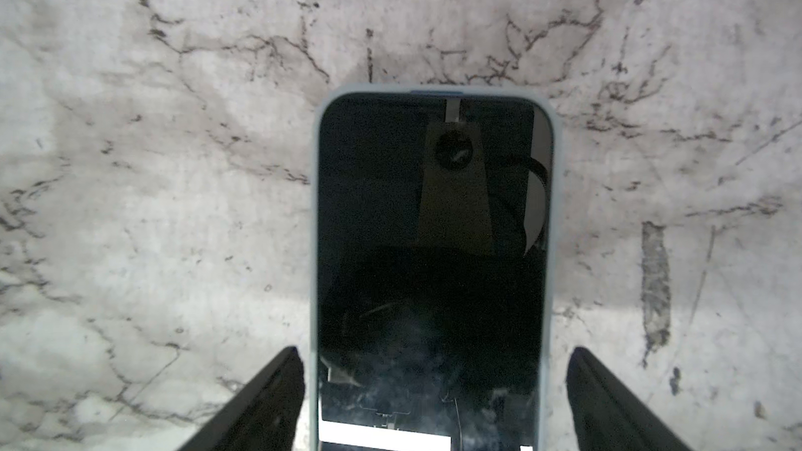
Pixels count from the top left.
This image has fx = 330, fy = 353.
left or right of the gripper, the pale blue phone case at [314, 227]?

Left.

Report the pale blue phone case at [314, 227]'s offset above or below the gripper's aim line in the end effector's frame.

0.029 m up.

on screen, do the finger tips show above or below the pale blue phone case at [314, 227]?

Below.

